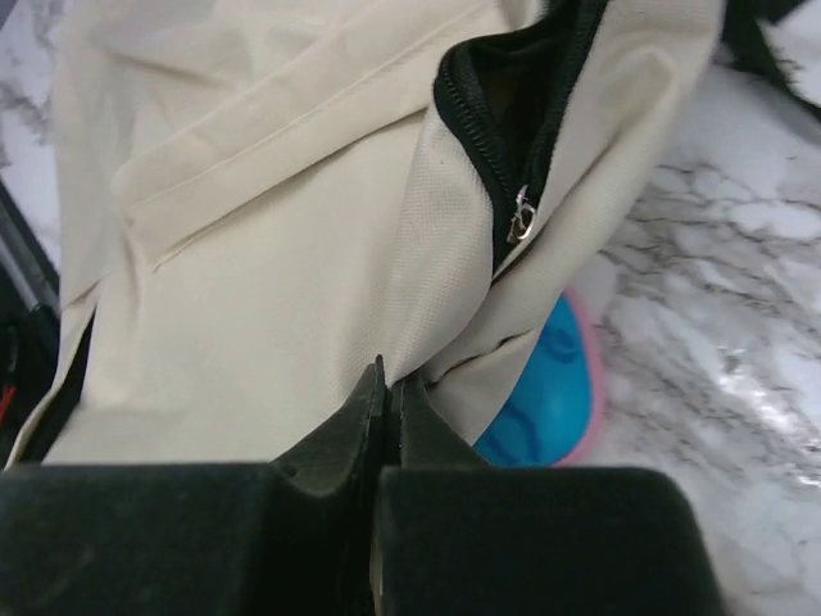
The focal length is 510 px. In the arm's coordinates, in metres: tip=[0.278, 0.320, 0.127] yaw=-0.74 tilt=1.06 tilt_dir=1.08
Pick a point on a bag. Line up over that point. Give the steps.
Bag: pixel (257, 257)
Spot straight below the gripper: (492, 377)
Gap right in the image ≈ -0.115 m
Gap up in the image ≈ 0.065 m
Image right, in the arm's axes = (cos(yaw), sin(yaw)) = (cos(-0.74), sin(-0.74)) = (0.738, -0.674)
Image up, in the arm's axes = (-sin(yaw), cos(yaw)) = (0.674, 0.738)
Move = gap right × image right + gap up × image up = -0.115 × (0.738, -0.674) + 0.065 × (0.674, 0.738) = (-0.041, 0.125) m
New position = tip + move = (0.278, 0.320) + (-0.041, 0.125) = (0.237, 0.445) m
Length of the move = √((-0.041)² + 0.125²) = 0.132 m
Lined up to begin with (within 0.02 m)? 0.132 ≥ 0.02, so no
